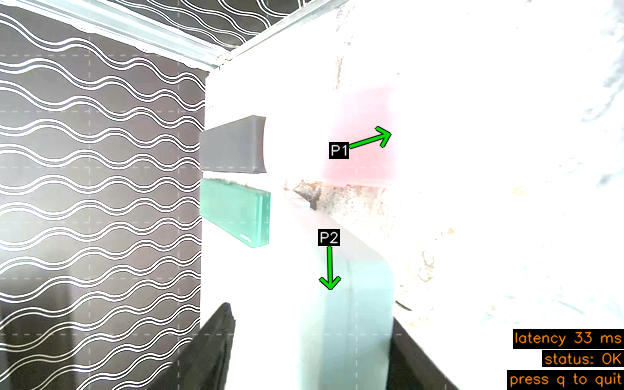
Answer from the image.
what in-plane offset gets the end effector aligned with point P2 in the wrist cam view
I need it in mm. right: 8 mm; up: 36 mm
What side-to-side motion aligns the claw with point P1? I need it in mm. right: 59 mm
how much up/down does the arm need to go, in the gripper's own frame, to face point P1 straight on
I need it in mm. up: 52 mm
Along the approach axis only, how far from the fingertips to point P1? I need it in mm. 93 mm
